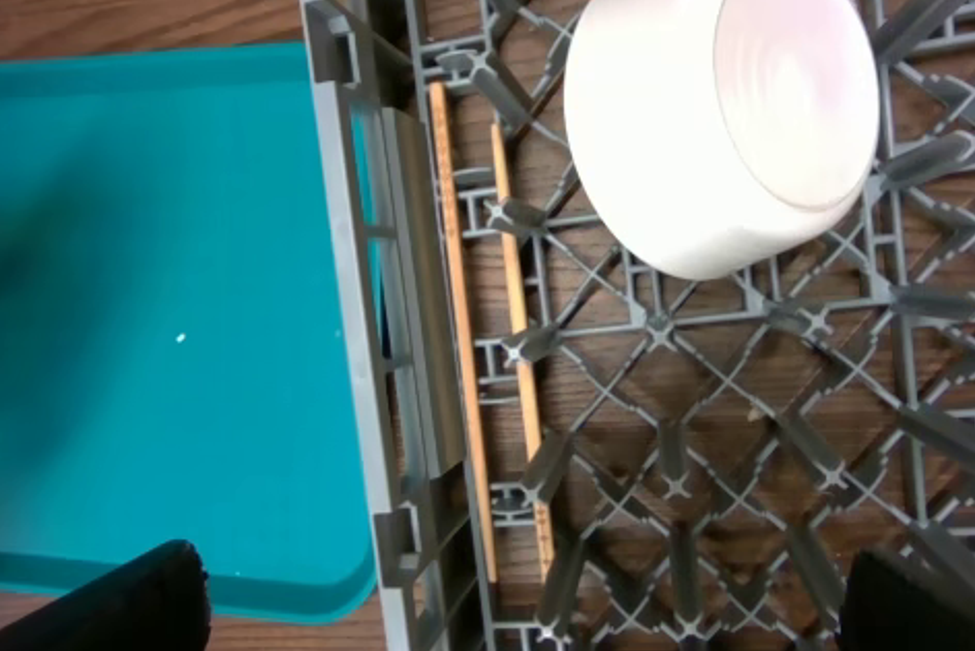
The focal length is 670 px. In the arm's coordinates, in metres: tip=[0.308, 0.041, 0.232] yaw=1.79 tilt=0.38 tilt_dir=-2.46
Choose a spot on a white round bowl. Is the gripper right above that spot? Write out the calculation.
White round bowl: pixel (726, 108)
Going straight down, the gripper lands at: (610, 362)
Offset right in the picture ~ 0.039 m
Offset up in the picture ~ 0.093 m
Picture right, in the arm's axes = (cos(yaw), sin(yaw)) = (cos(1.79), sin(1.79)) = (-0.217, 0.976)
Picture up, in the arm's axes = (-sin(yaw), cos(yaw)) = (-0.976, -0.217)
Move = offset right * picture right + offset up * picture up = 0.039 * (-0.217, 0.976) + 0.093 * (-0.976, -0.217) = (-0.099, 0.018) m
New position = tip + move = (0.308, 0.041) + (-0.099, 0.018) = (0.209, 0.059) m
Length of the move = sqrt((-0.099)**2 + 0.018**2) = 0.101 m
Lined up (within 0.02 m)? 0.101 >= 0.02, so no
